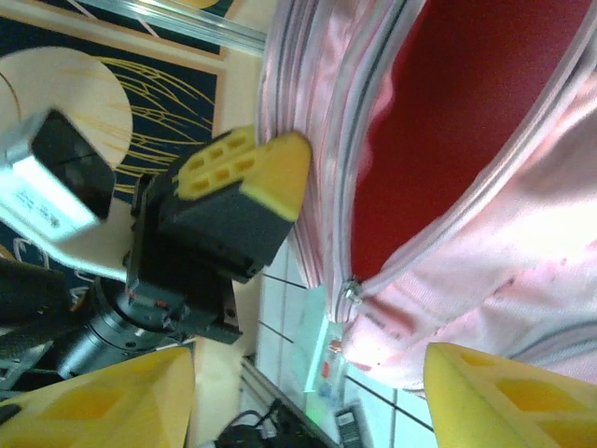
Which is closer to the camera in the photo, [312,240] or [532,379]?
[532,379]

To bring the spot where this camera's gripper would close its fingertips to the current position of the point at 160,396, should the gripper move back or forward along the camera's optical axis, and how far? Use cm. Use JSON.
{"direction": "back", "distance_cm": 1.9}

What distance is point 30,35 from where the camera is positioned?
0.65m

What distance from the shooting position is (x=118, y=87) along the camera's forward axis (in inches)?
28.40

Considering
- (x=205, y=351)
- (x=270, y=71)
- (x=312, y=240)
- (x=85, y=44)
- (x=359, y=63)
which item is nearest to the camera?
(x=359, y=63)

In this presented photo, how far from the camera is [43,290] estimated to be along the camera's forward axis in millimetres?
198

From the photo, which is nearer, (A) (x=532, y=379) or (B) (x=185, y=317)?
(A) (x=532, y=379)

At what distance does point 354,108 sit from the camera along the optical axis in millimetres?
134

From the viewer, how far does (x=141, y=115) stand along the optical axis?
743 millimetres

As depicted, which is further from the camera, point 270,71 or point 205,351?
point 205,351

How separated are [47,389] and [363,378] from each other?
1.476ft

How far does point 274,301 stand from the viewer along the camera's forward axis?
716 millimetres

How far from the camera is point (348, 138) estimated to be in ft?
0.46

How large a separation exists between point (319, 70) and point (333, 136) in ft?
0.10

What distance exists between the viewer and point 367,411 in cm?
45.7

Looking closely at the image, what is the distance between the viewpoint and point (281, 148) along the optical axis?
16.8cm

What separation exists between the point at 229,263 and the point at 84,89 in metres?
0.68

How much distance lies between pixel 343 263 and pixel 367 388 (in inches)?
13.72

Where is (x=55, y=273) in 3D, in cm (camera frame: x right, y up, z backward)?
(-14.2, -2.6, -21.4)

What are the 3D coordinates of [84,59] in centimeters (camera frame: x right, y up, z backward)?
(-40.6, 32.0, -69.2)

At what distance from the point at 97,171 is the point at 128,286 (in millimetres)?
59

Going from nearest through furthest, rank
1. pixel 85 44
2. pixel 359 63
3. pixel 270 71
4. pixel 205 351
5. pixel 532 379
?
pixel 532 379
pixel 359 63
pixel 270 71
pixel 85 44
pixel 205 351

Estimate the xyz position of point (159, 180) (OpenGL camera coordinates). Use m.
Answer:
(-0.074, 0.025, -0.197)

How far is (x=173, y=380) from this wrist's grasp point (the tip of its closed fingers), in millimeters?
32

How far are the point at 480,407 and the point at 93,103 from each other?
81.3 cm

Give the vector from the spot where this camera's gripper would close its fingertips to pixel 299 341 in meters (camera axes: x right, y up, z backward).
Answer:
(0.001, -0.155, -0.522)

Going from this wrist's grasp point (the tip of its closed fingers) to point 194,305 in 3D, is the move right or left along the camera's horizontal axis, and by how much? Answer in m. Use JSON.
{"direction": "left", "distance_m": 0.050}
